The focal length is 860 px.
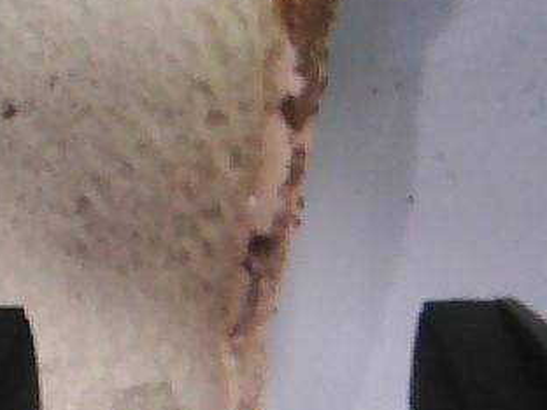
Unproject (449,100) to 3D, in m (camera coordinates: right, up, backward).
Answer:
(0.033, 0.019, -0.161)

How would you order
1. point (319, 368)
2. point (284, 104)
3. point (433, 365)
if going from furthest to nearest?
point (319, 368), point (284, 104), point (433, 365)

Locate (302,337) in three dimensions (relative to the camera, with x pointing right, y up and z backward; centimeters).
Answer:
(0.6, -2.7, -18.1)

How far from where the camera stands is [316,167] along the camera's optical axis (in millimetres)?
172

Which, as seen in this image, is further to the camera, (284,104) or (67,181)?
(67,181)

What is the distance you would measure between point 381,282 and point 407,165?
0.079 feet

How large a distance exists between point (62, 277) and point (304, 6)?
0.215 feet

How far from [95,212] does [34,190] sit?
0.014 meters

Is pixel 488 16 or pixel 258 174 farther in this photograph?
pixel 488 16

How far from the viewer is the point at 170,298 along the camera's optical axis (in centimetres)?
14.0

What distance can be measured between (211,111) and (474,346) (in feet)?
0.171

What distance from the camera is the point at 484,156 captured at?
16.1 centimetres

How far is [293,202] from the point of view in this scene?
0.132 metres

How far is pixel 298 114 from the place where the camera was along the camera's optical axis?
0.125 m

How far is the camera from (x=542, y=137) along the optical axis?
157 millimetres

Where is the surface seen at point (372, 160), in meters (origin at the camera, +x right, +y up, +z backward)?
(0.019, 0.009, -0.168)

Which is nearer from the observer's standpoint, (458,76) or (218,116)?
(218,116)

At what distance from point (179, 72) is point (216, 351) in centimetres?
4.5

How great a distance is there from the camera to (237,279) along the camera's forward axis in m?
0.134

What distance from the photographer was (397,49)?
16.3cm

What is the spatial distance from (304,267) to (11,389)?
0.293 feet

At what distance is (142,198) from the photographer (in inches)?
5.47

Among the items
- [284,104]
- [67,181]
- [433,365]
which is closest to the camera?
[433,365]
